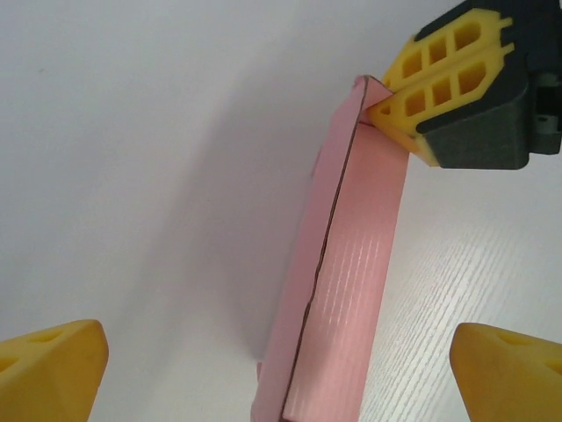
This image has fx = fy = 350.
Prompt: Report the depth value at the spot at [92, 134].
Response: 0.29 m.

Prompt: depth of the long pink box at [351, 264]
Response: 0.16 m.

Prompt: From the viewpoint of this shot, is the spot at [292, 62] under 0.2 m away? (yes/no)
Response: No.

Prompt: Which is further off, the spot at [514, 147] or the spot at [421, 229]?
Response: The spot at [421, 229].

